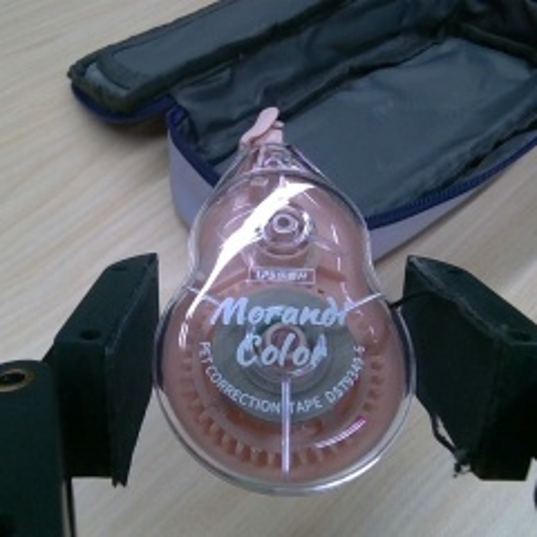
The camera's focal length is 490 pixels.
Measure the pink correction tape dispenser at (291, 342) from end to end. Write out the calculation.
Real size ≈ 5.5 cm
Edges: (244, 486), (341, 195)
Apparent size = √((341 - 244)² + (486 - 195)²) = 307 px
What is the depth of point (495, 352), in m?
0.07
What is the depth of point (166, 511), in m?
0.16
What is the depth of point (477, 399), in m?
0.08
